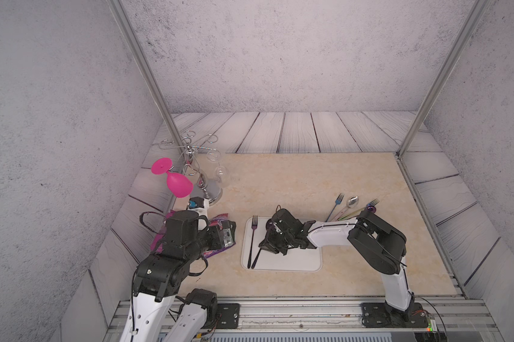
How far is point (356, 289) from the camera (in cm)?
80.3
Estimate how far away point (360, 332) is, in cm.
72.6
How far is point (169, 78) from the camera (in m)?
0.954
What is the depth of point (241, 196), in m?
1.068
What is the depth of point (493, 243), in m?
0.734
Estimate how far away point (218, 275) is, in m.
0.843
